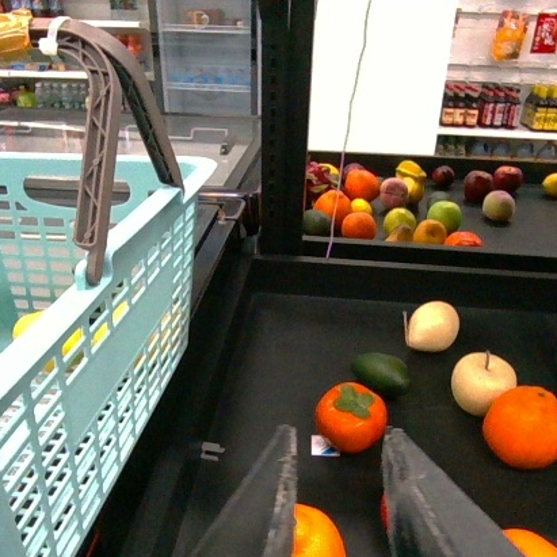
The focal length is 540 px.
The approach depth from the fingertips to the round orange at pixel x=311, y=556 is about 23 centimetres.
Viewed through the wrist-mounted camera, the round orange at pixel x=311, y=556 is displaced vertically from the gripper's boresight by 33 centimetres down.
